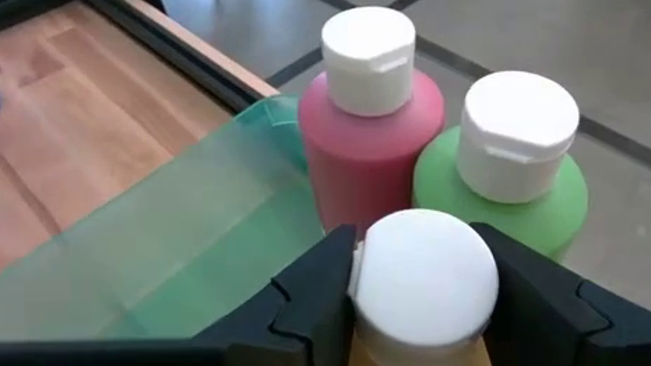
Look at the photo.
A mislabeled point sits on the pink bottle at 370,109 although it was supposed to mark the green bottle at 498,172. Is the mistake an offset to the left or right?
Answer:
left
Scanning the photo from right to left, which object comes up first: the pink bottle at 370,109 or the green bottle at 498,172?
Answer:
the green bottle
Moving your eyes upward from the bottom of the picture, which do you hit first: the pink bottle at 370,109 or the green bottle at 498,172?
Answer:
the green bottle
